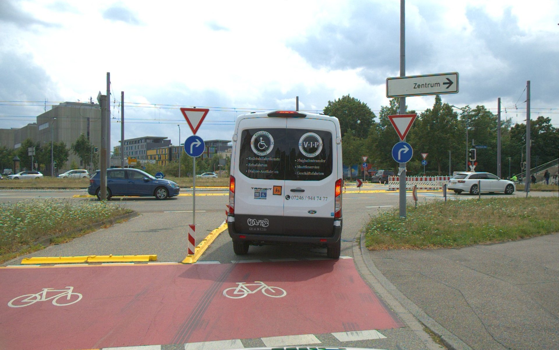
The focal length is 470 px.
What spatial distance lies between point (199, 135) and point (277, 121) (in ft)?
20.3

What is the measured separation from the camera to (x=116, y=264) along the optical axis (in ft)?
25.1

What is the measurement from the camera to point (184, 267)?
296 inches

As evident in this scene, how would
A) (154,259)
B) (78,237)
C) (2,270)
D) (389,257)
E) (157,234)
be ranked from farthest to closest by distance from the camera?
1. (157,234)
2. (78,237)
3. (389,257)
4. (154,259)
5. (2,270)

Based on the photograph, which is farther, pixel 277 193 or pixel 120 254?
pixel 120 254

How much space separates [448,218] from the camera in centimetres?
1417

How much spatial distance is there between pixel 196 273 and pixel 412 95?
351 inches

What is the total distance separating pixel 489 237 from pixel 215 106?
7920 mm

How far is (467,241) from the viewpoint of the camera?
34.0ft

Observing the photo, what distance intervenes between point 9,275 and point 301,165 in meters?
4.63

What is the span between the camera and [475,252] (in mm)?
9364

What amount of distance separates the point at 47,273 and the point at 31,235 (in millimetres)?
2463

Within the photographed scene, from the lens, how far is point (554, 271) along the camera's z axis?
733 cm

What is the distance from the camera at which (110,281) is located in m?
6.49

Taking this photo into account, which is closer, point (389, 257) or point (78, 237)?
point (389, 257)

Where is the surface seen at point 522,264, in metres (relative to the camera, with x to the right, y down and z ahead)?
(3.97, 1.47, 7.84)

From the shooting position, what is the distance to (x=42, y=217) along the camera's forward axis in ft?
36.1

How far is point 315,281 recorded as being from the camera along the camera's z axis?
6.83 m

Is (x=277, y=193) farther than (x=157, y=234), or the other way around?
(x=157, y=234)

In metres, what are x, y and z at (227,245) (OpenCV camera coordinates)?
(-1.20, 1.47, 9.90)

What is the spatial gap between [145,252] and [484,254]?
21.2 feet

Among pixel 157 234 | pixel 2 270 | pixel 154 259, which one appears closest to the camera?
pixel 2 270

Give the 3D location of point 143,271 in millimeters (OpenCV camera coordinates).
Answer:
(-2173, 1452, 7245)
